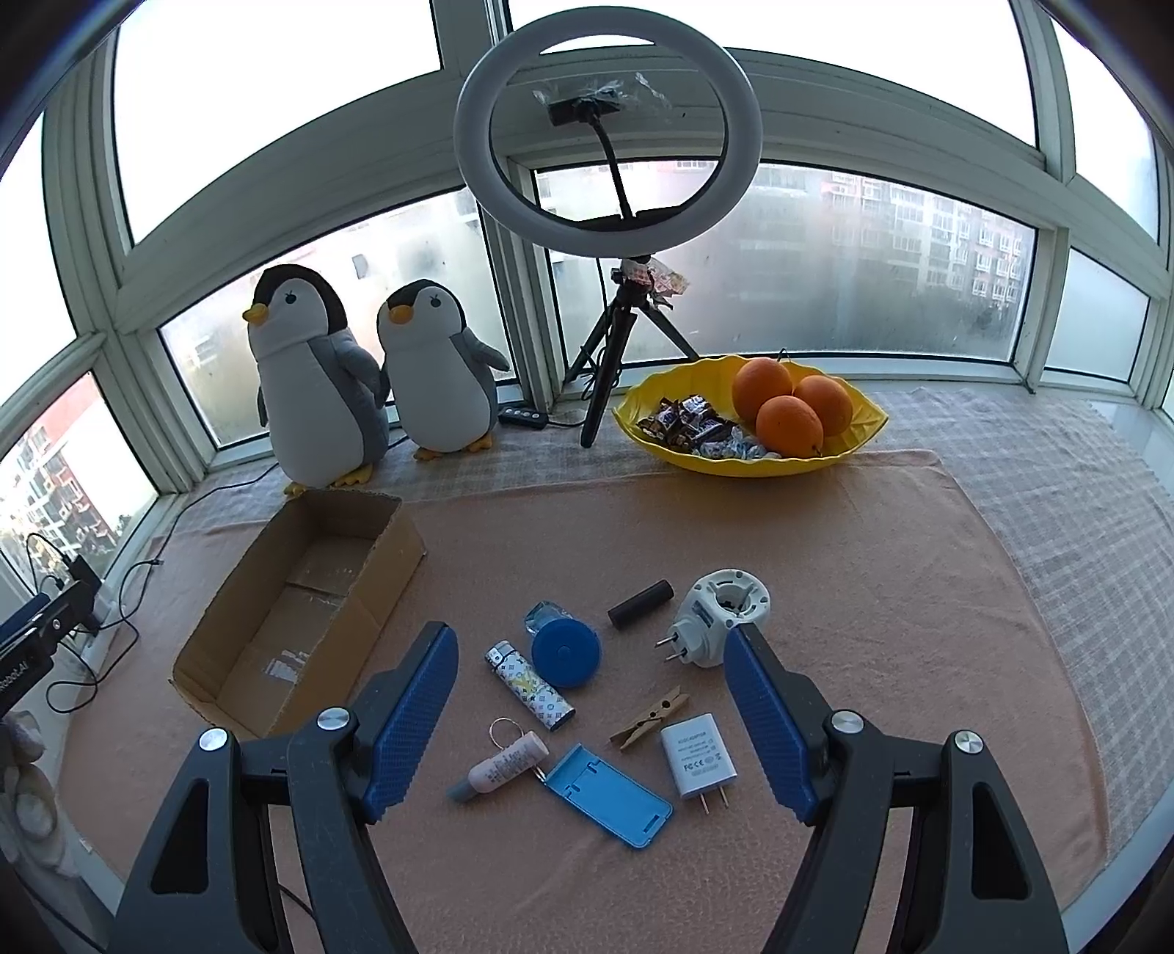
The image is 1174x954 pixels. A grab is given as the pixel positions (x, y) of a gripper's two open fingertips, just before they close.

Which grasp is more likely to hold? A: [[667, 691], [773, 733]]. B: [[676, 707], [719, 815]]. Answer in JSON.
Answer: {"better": "B", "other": "slips"}

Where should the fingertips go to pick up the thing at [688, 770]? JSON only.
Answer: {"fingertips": [[653, 774], [737, 746]]}

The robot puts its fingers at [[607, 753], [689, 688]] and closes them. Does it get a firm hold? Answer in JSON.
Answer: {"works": true}

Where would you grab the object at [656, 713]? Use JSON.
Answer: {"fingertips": [[597, 754], [699, 687]]}

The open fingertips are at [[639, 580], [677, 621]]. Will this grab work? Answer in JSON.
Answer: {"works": true}

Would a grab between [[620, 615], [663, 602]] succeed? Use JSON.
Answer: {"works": false, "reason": "too_narrow"}

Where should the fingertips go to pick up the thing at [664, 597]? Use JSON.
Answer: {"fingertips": [[614, 597], [653, 632]]}

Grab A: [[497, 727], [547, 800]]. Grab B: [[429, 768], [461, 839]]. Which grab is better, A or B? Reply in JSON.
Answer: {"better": "A", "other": "slips"}

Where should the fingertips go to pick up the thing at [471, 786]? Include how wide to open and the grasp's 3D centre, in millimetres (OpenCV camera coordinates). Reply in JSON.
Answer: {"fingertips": [[484, 751], [513, 799]], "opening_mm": 41, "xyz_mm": [-60, 175, 260]}

